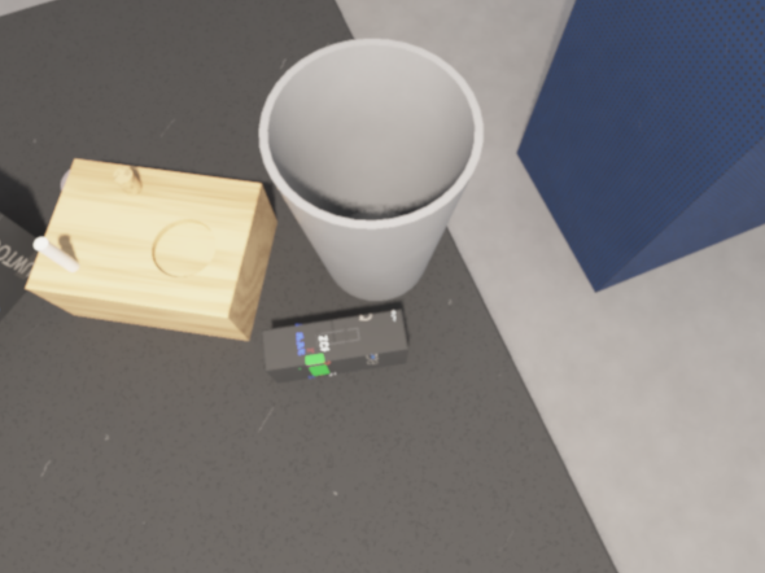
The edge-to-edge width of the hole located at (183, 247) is 3 cm.
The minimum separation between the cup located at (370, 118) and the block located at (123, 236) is 3 cm.
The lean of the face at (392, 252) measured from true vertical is 6 deg.
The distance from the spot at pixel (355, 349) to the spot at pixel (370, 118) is 11 cm.
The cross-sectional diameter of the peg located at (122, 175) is 1 cm.
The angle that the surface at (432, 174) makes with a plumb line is 6 deg.
